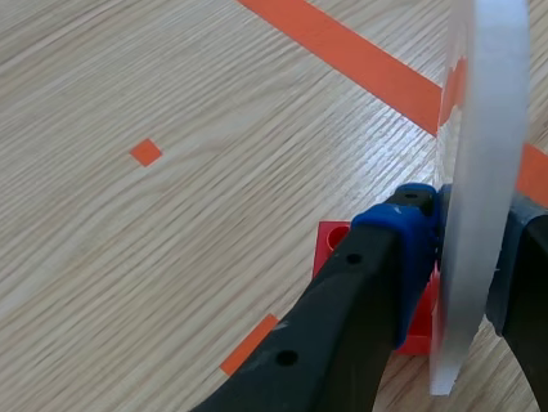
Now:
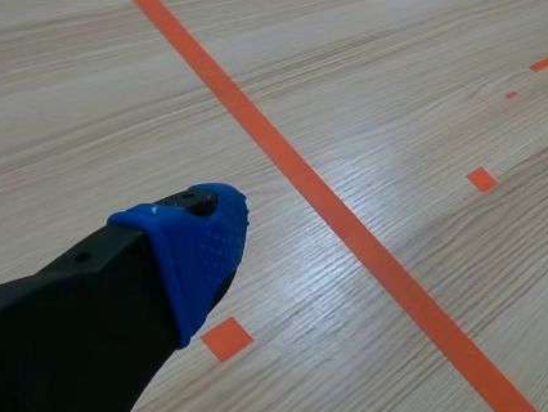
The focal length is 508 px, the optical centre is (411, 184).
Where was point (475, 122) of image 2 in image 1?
out of view
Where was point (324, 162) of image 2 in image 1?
[373, 18]
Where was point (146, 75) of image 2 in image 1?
out of view
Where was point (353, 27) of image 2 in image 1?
out of view
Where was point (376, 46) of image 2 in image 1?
out of view
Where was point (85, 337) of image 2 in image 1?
on the gripper
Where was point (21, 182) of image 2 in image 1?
out of view
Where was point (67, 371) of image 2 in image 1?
on the gripper
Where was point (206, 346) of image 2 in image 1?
hidden
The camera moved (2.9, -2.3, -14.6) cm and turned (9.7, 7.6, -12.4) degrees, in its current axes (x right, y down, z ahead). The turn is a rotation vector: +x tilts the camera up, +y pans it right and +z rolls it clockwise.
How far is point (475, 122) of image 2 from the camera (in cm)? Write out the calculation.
Same point in image 1: out of view, so can't triangulate
Depth ≈ 43.7 cm
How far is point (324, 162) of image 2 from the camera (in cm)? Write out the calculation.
Same point in image 1: (373, 18)
Lens distortion: small
With the camera's turn undone = (373, 18) rotated by (-9.7, -7.6, 12.4) degrees = (334, 96)
Shift in y = 96 − 162 = -66 px
Pixels from centre = 96 − 184 = -88 px
Depth = (focal length × move down − pixels from centre × move ahead) ÷ shift = (508 × (-2.3) − (-88) × (-14.6)) ÷ (-66) = (-1168.4 − 1284.8) ÷ (-66) = -2453.2 ÷ (-66) = 37.2 cm
